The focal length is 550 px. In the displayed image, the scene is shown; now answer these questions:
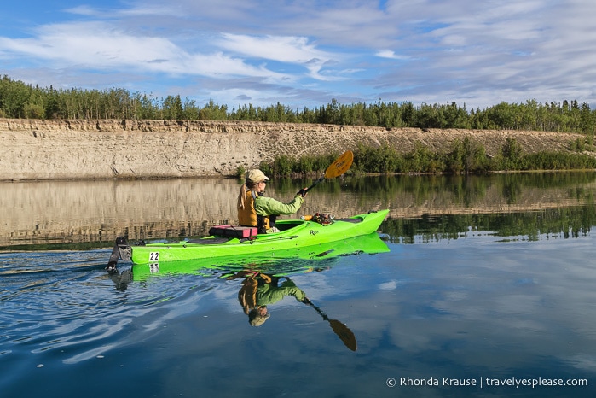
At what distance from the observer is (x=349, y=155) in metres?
17.5

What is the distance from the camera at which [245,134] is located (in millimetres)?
77188

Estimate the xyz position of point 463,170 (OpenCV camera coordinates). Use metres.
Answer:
(20.76, -3.58, 69.31)

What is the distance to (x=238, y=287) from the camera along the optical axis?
9906mm

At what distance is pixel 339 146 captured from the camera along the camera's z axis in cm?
7506

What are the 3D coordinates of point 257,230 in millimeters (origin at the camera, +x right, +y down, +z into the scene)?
(-975, 742, 13164)

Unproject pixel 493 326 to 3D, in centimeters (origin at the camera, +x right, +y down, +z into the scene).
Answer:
(262, 171, 740)

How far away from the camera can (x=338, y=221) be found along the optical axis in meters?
16.2

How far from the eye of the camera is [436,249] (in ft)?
44.1

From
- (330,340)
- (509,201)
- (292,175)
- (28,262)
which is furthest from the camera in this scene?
(292,175)

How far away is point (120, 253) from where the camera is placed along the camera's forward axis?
1129cm

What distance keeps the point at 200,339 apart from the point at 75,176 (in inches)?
2543

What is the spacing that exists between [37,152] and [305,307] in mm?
67625

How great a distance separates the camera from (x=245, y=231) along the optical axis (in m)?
12.9

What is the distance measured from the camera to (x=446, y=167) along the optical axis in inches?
2717

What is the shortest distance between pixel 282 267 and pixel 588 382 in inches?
273

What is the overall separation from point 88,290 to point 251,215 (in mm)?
4743

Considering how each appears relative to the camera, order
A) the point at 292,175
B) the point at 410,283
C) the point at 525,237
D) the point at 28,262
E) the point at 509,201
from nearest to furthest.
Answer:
the point at 410,283
the point at 28,262
the point at 525,237
the point at 509,201
the point at 292,175

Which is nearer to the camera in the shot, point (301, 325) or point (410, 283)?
point (301, 325)

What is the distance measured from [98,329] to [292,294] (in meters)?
3.23

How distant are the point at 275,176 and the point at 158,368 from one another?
5916 centimetres

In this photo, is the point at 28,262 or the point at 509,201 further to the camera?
the point at 509,201

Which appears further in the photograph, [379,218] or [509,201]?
[509,201]
